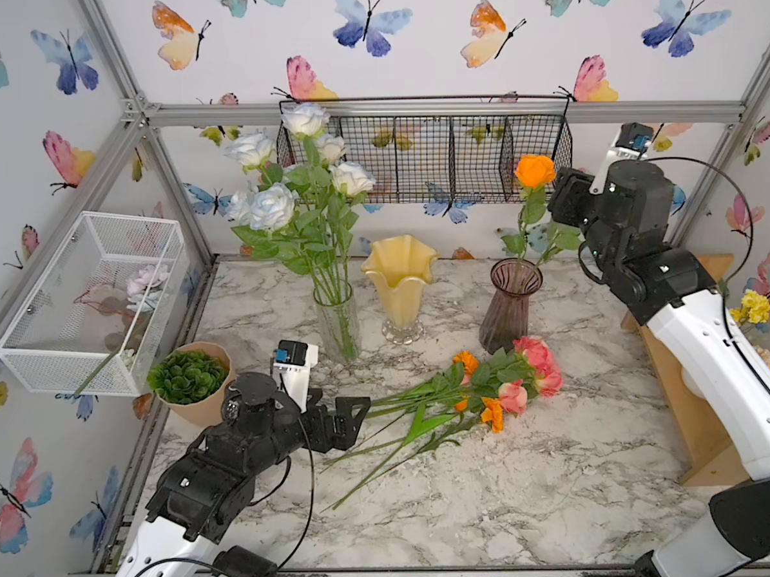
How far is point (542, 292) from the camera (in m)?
1.167
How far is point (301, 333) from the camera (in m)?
1.091
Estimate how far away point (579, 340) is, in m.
1.081
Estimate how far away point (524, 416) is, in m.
0.959
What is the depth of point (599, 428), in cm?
94.7
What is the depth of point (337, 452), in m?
0.915
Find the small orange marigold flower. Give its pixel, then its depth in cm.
(469, 360), 99.9 cm
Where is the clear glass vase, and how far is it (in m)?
(333, 298), 0.946 m
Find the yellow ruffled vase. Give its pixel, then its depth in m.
(401, 266), 0.989 m
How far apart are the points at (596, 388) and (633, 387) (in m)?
0.076
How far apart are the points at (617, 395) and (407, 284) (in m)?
0.491
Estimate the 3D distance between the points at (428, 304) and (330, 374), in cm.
28.4
